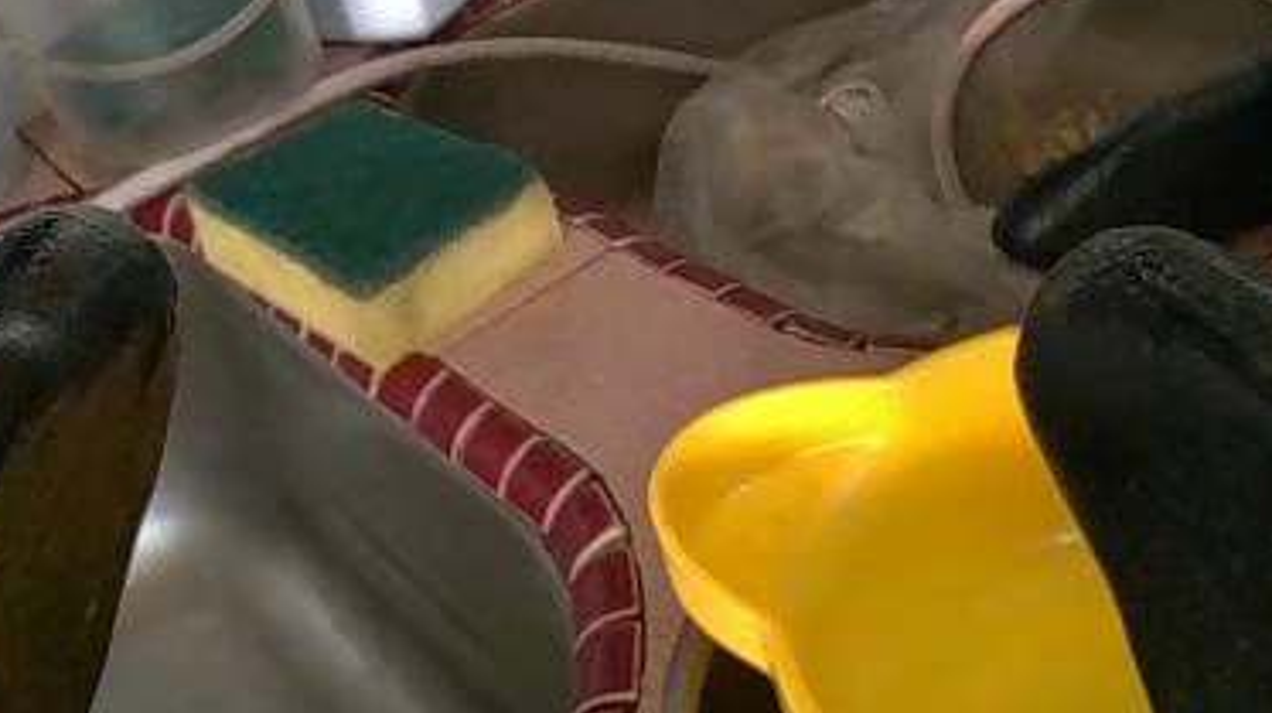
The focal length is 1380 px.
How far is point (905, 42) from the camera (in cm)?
61.7
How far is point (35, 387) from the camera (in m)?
0.075
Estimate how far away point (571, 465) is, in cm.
31.2
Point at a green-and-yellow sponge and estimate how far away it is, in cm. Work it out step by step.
Position in the image: (376, 223)
Endpoints: (255, 293), (516, 159)
Span in the image = √((516 − 255)² + (293 − 159)²) = 293 px
True span ≈ 8.4 cm
Depth = focal length × true span / span in the image = 1380 × 8.4 / 293 = 39.6 cm
